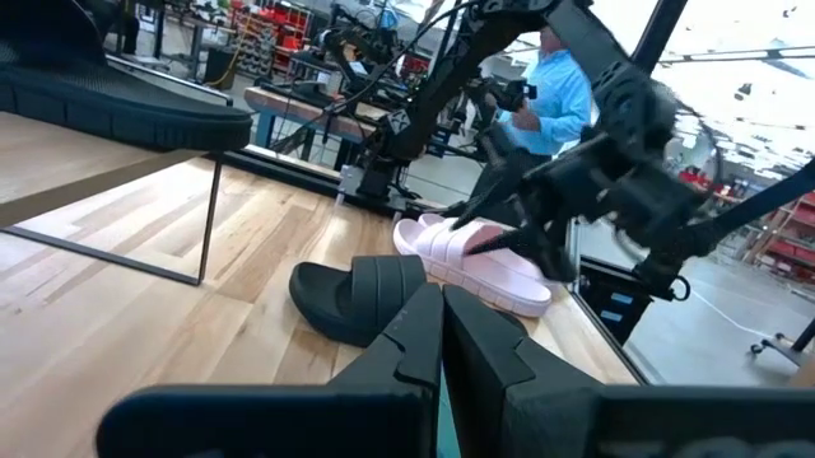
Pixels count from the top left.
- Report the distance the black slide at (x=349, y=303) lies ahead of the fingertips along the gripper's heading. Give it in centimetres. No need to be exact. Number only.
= 28
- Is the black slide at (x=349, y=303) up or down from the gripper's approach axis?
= down
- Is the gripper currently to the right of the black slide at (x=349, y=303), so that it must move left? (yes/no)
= Yes.
